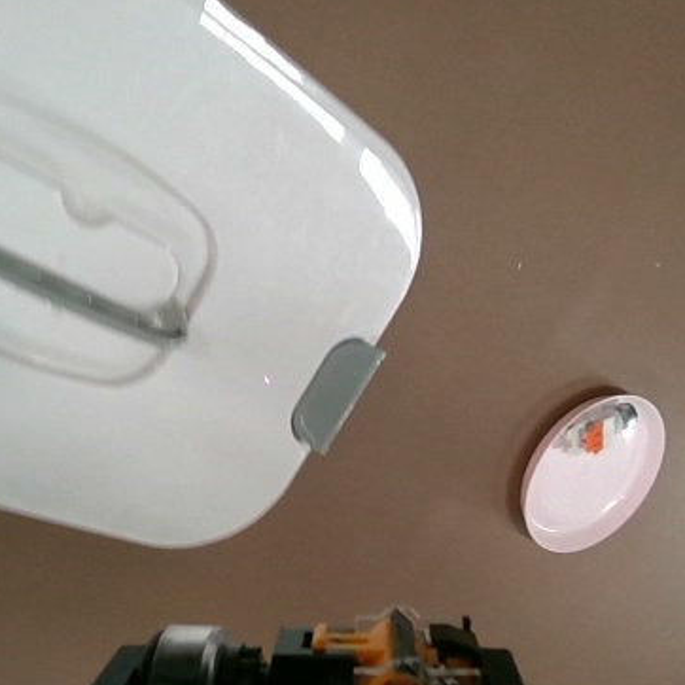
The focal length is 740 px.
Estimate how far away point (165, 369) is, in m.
0.343
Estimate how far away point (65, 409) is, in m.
0.330
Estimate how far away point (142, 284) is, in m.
0.321
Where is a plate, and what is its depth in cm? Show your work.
Location: (591, 474)
Edge pixels: (530, 533), (656, 407)
Size in the image = √((656 - 530)² + (533 - 407)²) = 178 px
Real size ≈ 18.3 cm
Depth = focal length · real size / size in the image = 740 · 18.3 / 178 = 76.1 cm
